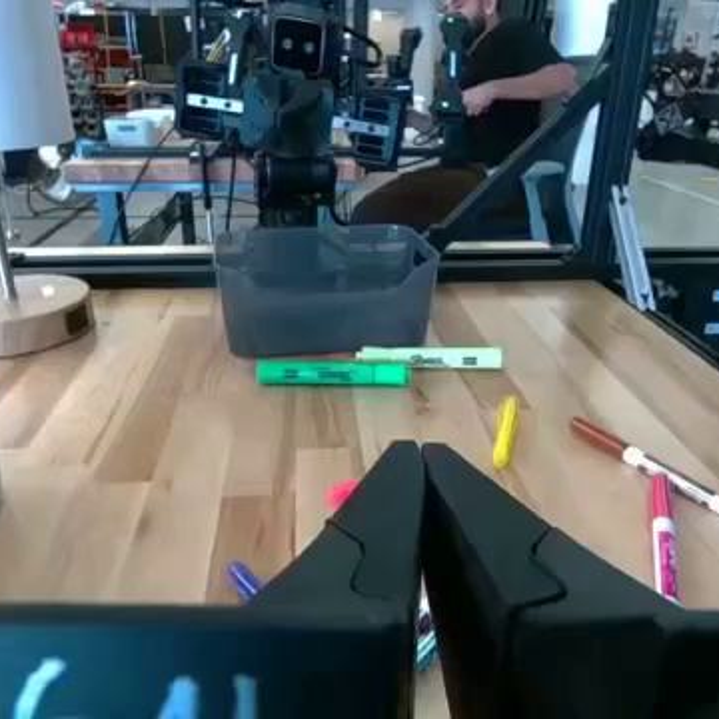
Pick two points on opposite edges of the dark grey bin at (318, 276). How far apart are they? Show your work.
Actual size: about 18.0 cm
Edges: (221, 293), (433, 289)
Size in the image = sqrt((433 - 221)^2 + (293 - 289)^2) = 212 px
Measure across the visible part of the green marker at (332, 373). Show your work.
Actual size: about 12.1 cm
Edges: (256, 372), (408, 374)
Size in the image = sqrt((408 - 256)^2 + (374 - 372)^2) = 152 px
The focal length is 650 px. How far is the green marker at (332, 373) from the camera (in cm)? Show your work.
Depth = focal length * actual size / size in the image = 650 * 12.1 / 152 = 51.7 cm
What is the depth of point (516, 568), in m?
0.07
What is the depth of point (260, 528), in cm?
35.7
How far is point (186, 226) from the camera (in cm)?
241.3
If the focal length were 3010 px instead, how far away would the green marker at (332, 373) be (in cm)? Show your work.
Depth = focal length * actual size / size in the image = 3010 * 12.1 / 152 = 239.6 cm
